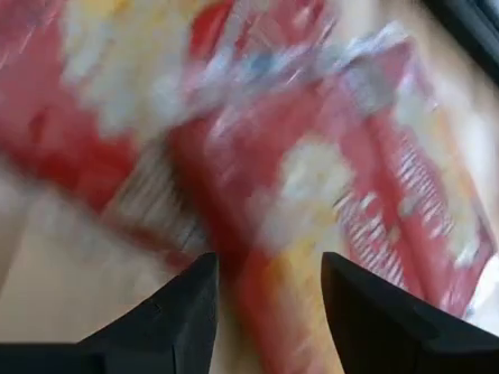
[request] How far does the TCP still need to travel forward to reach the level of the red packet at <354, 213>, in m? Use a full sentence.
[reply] For the fingertips to be even with the red packet at <354, 213>, the arm must advance 0.041 meters.
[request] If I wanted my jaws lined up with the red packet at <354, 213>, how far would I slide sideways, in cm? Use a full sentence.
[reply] Compared with the fingertips, the red packet at <354, 213> sits off to the side by 3.6 centimeters to the right.
